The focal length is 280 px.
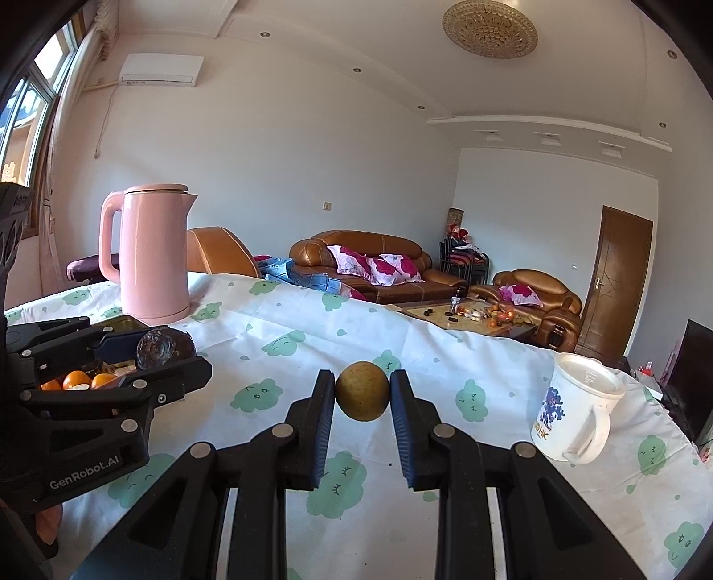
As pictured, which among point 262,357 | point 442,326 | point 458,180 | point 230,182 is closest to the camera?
point 262,357

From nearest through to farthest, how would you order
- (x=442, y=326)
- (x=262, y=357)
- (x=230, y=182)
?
(x=262, y=357), (x=442, y=326), (x=230, y=182)

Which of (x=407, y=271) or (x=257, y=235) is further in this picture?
(x=407, y=271)

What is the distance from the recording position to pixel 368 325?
400 millimetres

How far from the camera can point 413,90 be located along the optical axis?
2.63m

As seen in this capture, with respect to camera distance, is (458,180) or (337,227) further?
(458,180)

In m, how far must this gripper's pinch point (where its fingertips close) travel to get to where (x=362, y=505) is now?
0.11

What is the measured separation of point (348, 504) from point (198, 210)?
259.6 centimetres

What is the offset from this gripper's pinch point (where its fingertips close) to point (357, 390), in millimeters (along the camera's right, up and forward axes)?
(-2, 1, -17)

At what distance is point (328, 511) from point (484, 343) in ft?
1.00

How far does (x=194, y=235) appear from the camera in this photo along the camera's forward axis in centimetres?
128.3

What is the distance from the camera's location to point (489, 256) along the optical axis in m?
4.00

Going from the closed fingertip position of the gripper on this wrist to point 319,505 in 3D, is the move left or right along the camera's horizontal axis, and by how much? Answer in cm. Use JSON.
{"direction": "left", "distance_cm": 3.0}

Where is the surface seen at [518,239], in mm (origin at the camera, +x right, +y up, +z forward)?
(2445, 1043, 3608)

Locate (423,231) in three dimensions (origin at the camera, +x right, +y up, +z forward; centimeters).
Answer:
(99.6, 118.6, 408.9)

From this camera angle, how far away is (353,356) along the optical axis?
1.222ft

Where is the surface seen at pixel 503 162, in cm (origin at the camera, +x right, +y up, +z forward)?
(236.6, 238.4, 360.4)

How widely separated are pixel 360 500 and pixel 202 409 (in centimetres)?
17.1

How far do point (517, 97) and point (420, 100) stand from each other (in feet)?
4.35

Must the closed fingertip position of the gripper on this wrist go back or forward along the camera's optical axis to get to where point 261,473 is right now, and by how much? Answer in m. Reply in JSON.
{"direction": "back", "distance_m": 0.070}

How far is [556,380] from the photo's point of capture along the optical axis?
0.22 meters

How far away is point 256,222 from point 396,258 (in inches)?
63.54

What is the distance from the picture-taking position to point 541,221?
3310 mm

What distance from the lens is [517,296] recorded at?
294.3 centimetres

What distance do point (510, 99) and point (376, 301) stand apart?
9.874 ft

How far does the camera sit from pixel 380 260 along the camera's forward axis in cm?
291.5

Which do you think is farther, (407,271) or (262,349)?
(407,271)
